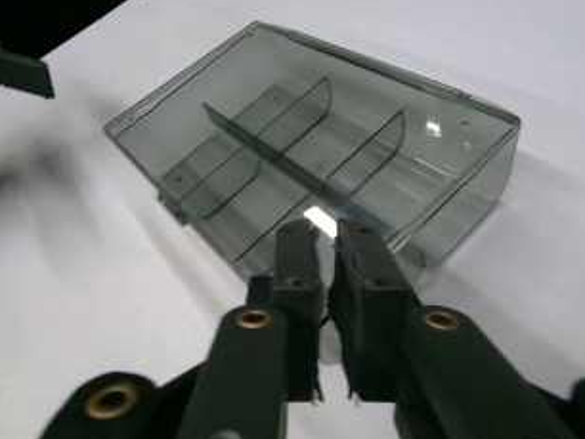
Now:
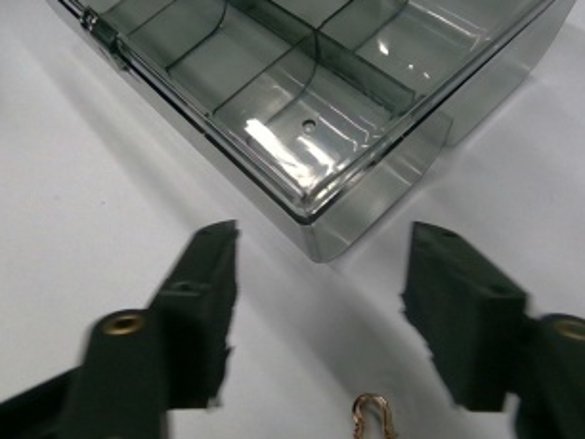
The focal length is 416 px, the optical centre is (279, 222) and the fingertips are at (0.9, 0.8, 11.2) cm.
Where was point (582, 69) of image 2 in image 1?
[544, 194]
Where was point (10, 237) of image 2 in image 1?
[104, 344]
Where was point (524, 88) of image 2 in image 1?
[496, 212]
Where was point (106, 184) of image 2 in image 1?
[173, 301]
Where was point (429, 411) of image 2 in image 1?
out of view
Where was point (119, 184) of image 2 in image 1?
[182, 301]
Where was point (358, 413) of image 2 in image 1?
out of view
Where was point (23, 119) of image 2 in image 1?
[115, 250]
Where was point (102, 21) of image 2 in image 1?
[169, 197]
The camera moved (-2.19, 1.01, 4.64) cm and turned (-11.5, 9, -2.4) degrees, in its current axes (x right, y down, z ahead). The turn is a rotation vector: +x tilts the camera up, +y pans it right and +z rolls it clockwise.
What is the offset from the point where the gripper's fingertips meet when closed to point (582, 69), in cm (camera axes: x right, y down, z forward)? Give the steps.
In image 1: (544, 194)
Lens distortion: small
With the camera's turn undone = (544, 194) rotated by (11.5, -9, 2.4) degrees = (469, 123)
Shift in x = 469 − 582 = -113 px
Pixels from centre = 469 − 279 = 190 px
Depth = (focal length × move right − pixels from centre × move ahead) ÷ shift = (416 × (-2.19) − 190 × 4.64) ÷ (-113) = (-911.04 − 881.6) ÷ (-113) = -1792.64 ÷ (-113) = 15.9 cm
Right of the camera = (x − centre x) × depth ÷ focal length = (582 − 279) × 15.9 ÷ 416 = 11.6 cm
Down from the camera = (y − centre y) × depth ÷ focal length = (69 − 222) × 15.9 ÷ 416 = -5.8 cm
From the fingertips = (right, down, depth) − fingertips = (11.6, -5.8, 15.9) − (0.9, 0.8, 11.2) = (10.7, -6.6, 4.7) cm
Would the fingertips close on that exact spot? no
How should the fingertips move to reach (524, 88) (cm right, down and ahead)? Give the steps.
In image 1: (496, 212)
Lens distortion: small
With the camera's turn undone = (496, 212) rotated by (11.5, -9, 2.4) degrees = (424, 138)
Shift in x = 424 − 524 = -100 px
Pixels from centre = 424 − 279 = 145 px
Depth = (focal length × move right − pixels from centre × move ahead) ÷ shift = (416 × (-2.19) − 145 × 4.64) ÷ (-100) = (-911.04 − 672.8) ÷ (-100) = -1583.84 ÷ (-100) = 15.8 cm
Right of the camera = (x − centre x) × depth ÷ focal length = (524 − 279) × 15.8 ÷ 416 = 9.3 cm
Down from the camera = (y − centre y) × depth ÷ focal length = (88 − 222) × 15.8 ÷ 416 = -5.1 cm
From the fingertips = (right, down, depth) − fingertips = (9.3, -5.1, 15.8) − (0.9, 0.8, 11.2) = (8.4, -5.9, 4.6) cm
Would the fingertips close on that exact spot? no
